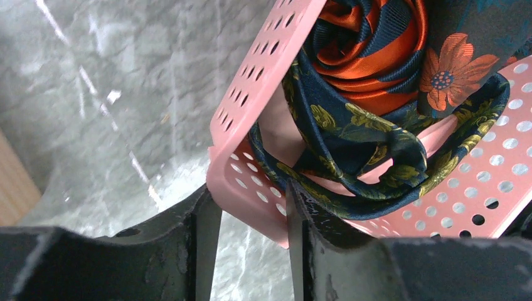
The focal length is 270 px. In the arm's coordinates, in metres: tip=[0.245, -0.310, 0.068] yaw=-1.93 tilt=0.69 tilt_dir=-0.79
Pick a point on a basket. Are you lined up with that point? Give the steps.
Basket: pixel (472, 207)
Spot straight below the gripper: (254, 183)
Gap right in the picture ≈ 0.171 m
Gap up in the picture ≈ -0.036 m
Picture right, in the arm's axes = (cos(yaw), sin(yaw)) = (cos(-1.93), sin(-1.93)) = (-0.352, -0.936)
Picture up, in the arm's axes = (-sin(yaw), cos(yaw)) = (0.936, -0.352)
Move = gap right * picture right + gap up * picture up = 0.171 * (-0.352, -0.936) + (-0.036) * (0.936, -0.352) = (-0.094, -0.147) m
Target = tip + move = (0.245, -0.310) + (-0.094, -0.147) = (0.151, -0.457) m
Distance to move = sqrt((-0.094)^2 + (-0.147)^2) = 0.174 m
Lined up (within 0.02 m)? 0.174 >= 0.02, so no
